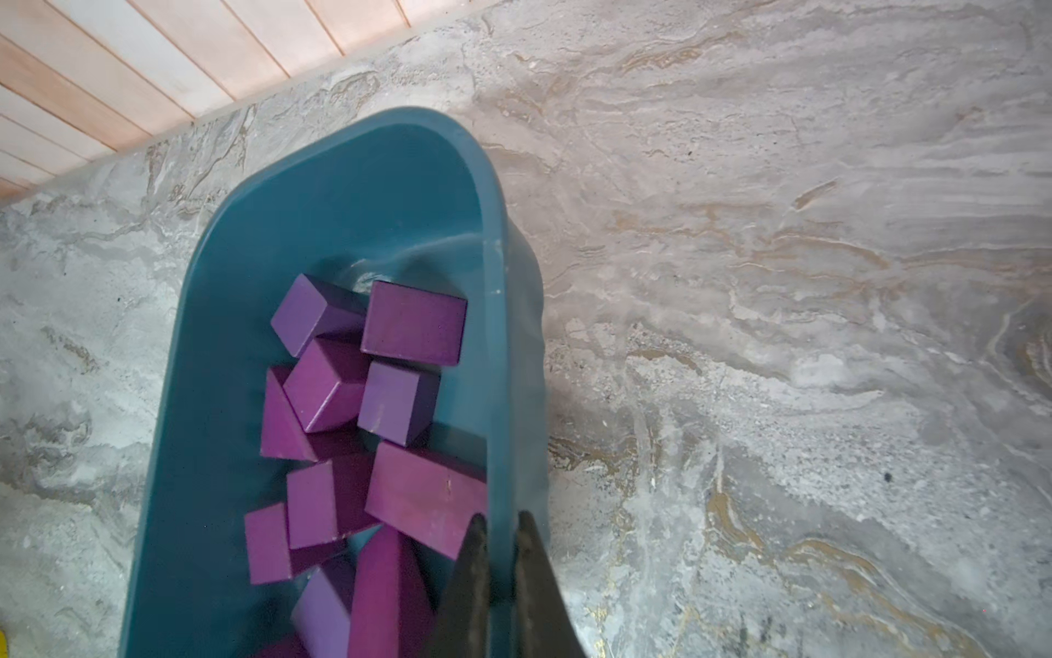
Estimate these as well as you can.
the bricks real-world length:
0.042 m
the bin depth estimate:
0.158 m
